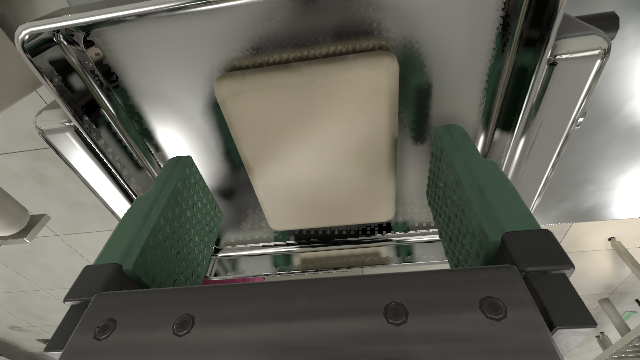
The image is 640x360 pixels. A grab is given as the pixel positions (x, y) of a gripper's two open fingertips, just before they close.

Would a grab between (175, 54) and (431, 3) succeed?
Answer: No

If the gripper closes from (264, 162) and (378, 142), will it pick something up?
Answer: No

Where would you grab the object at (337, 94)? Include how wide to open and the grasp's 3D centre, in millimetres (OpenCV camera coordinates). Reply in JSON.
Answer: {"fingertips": [[226, 163], [419, 141]], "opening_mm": 90, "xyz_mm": [0, -12, 141]}

